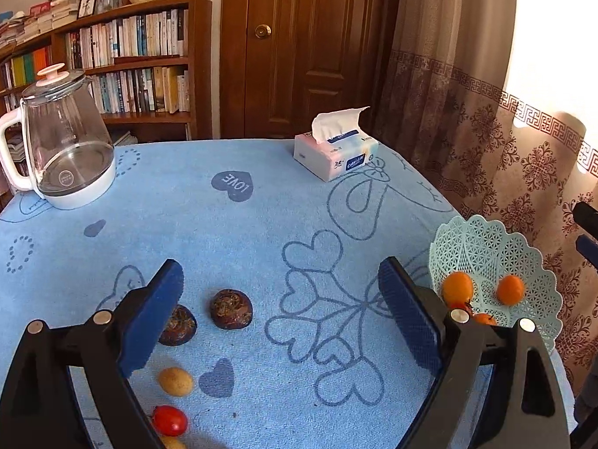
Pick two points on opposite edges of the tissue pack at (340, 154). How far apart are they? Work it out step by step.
Actual span: about 14.8 cm
Endpoints: (295, 158), (376, 152)
Span in the image = sqrt((376 - 295)^2 + (158 - 152)^2) = 81 px
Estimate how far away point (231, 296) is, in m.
0.230
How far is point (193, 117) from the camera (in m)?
1.094
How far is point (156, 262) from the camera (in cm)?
27.0
